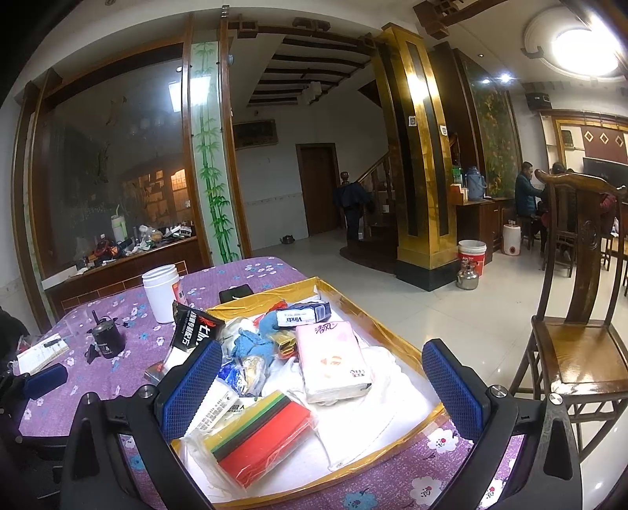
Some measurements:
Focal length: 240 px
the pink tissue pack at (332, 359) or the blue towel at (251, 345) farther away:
the blue towel
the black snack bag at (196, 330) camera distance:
24 centimetres
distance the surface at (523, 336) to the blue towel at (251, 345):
175 centimetres
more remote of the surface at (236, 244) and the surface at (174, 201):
the surface at (236, 244)
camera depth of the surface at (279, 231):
476 centimetres
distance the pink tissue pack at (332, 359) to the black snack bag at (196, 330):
15 centimetres
